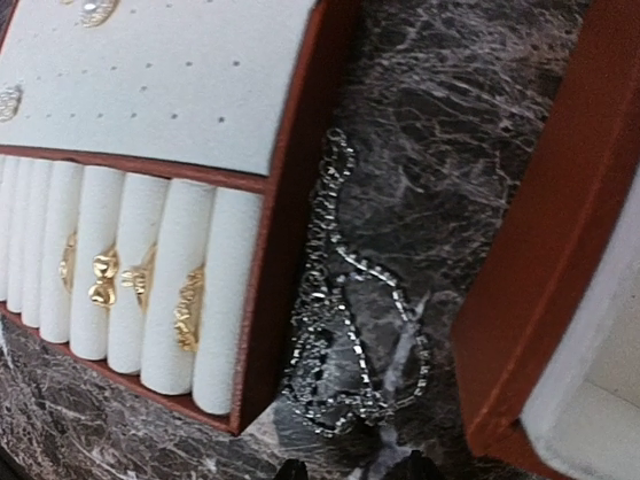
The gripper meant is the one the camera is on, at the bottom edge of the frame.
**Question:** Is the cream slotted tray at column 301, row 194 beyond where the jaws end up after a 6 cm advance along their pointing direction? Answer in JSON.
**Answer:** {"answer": false}

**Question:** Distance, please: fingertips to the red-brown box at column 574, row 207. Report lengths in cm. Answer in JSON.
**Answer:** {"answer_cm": 8.3}

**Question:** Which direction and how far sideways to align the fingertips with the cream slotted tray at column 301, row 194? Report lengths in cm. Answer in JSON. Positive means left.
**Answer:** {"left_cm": 1.4}

